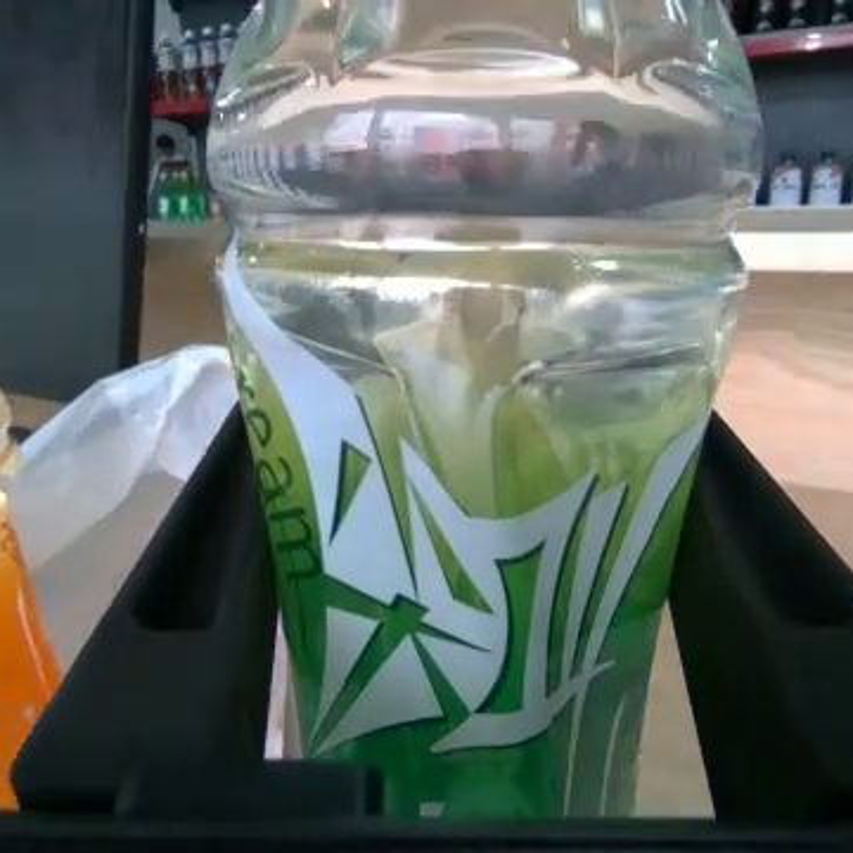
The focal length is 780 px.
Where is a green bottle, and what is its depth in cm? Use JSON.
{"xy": [475, 475], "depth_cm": 7.8}
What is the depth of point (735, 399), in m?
0.504
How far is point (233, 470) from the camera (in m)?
0.105
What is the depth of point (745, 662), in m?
0.081
